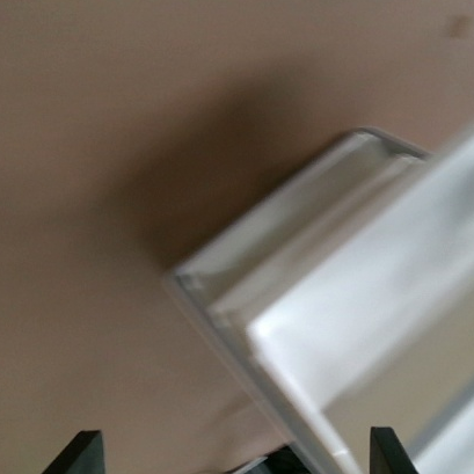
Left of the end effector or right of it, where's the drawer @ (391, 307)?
Right.
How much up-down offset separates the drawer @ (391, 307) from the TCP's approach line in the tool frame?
Up 0.7 inches.
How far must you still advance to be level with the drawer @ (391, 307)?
Approx. 6.7 inches.
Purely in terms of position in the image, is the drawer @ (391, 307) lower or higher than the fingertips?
Higher.
